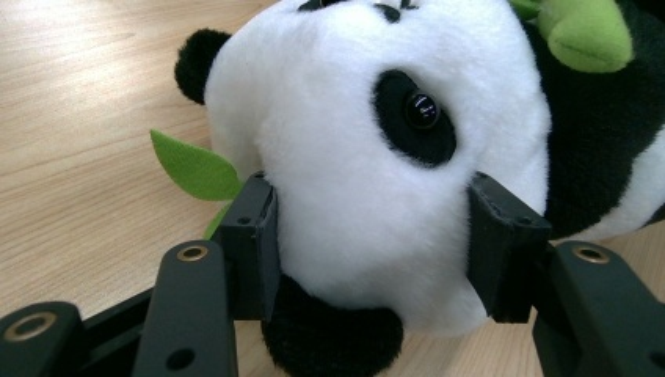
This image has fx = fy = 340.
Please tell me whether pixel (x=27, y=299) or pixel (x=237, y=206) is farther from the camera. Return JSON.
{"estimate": "pixel (x=27, y=299)"}

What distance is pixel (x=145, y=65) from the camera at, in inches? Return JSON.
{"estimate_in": 7.5}

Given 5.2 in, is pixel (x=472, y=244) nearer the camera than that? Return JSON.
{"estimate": true}

